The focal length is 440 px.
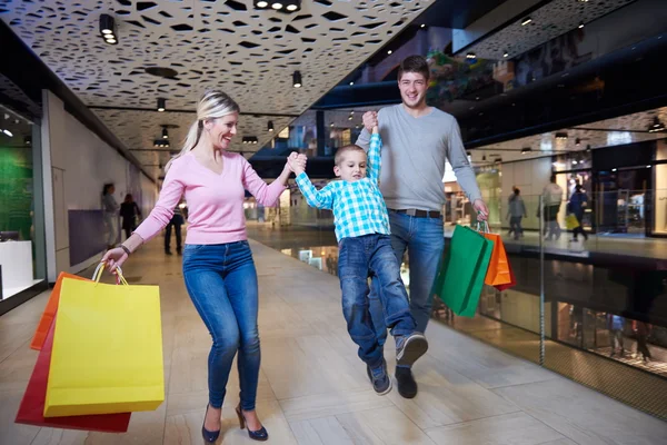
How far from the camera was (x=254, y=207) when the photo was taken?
26.8m

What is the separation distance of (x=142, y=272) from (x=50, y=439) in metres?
6.51

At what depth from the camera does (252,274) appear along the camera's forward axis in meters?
2.03

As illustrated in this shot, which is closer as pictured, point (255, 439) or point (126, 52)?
point (255, 439)

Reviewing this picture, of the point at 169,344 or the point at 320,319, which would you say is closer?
the point at 169,344

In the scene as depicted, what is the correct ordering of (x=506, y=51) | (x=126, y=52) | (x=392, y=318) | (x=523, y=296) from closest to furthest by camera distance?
(x=392, y=318), (x=126, y=52), (x=523, y=296), (x=506, y=51)

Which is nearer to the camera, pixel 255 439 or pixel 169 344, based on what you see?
pixel 255 439

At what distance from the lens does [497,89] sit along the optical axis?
12852 millimetres

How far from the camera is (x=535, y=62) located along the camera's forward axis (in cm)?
1129

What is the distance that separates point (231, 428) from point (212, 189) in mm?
1197

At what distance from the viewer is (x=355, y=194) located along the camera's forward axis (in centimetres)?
218

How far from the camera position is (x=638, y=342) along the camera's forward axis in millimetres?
6629

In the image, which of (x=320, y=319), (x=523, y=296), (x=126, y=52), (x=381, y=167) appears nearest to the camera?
(x=381, y=167)

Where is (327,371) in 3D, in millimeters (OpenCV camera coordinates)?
(-41, 1001, 2963)

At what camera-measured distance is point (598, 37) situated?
9516mm

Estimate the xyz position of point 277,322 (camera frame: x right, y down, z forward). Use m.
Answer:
(-0.56, 0.98, 4.34)

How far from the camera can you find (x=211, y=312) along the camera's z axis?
1.85 meters

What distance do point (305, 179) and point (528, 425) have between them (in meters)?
1.62

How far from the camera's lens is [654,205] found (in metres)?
5.33

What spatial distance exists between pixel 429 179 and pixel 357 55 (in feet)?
12.7

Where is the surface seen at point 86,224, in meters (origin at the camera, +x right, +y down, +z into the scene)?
(-5.05, 0.03, 8.96)

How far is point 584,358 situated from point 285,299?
326cm

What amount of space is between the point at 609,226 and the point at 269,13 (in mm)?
5280
